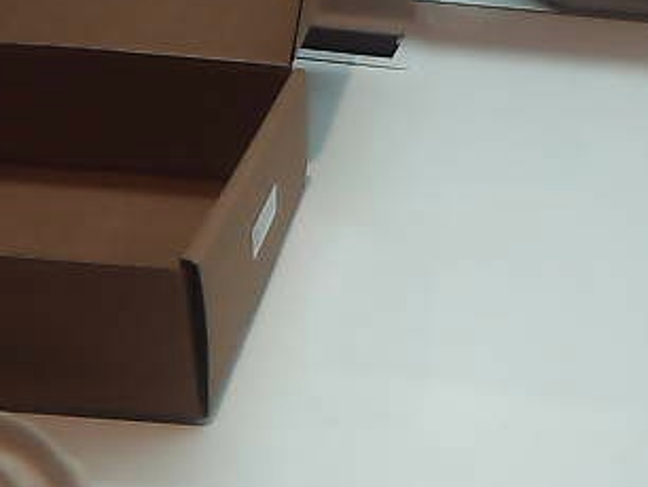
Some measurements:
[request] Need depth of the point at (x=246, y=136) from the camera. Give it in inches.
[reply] 18.8 in.
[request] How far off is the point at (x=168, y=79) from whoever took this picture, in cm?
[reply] 47.2 cm.
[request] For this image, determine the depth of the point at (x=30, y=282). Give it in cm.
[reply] 31.4 cm.
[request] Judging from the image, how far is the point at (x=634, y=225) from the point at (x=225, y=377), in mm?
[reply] 220 mm.
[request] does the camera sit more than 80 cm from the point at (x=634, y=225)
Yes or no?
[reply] No.
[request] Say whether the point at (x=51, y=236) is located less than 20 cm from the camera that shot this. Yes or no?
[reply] No.
